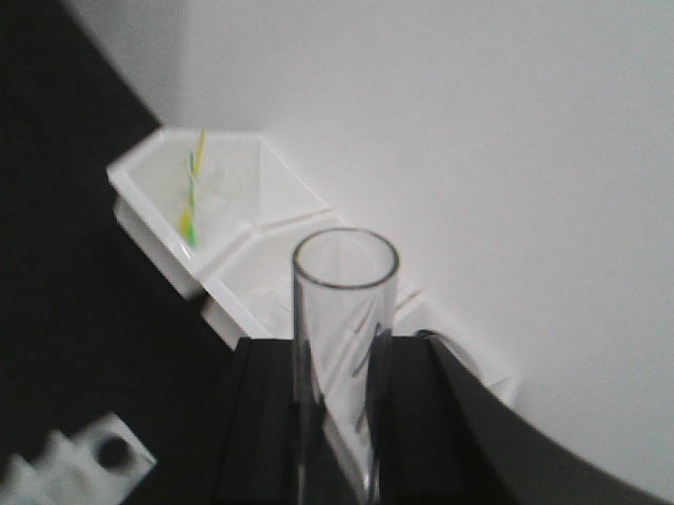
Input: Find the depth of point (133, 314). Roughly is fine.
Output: 0.57 m
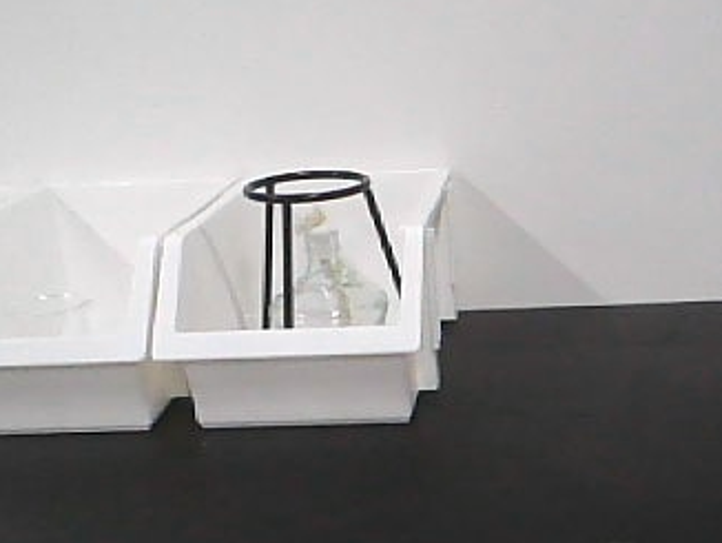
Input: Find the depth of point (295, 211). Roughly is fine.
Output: 0.71 m
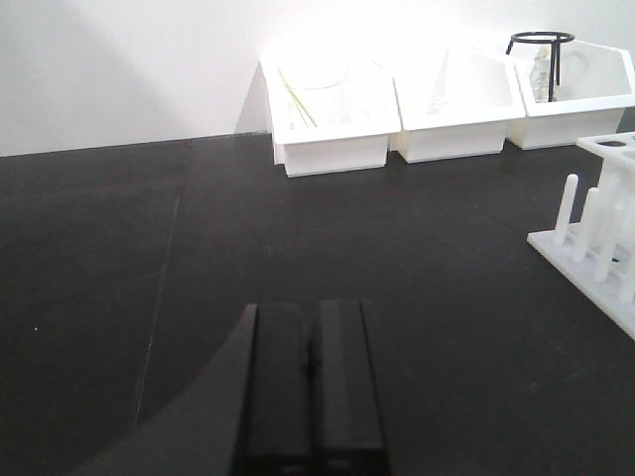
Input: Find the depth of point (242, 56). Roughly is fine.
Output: 0.76 m
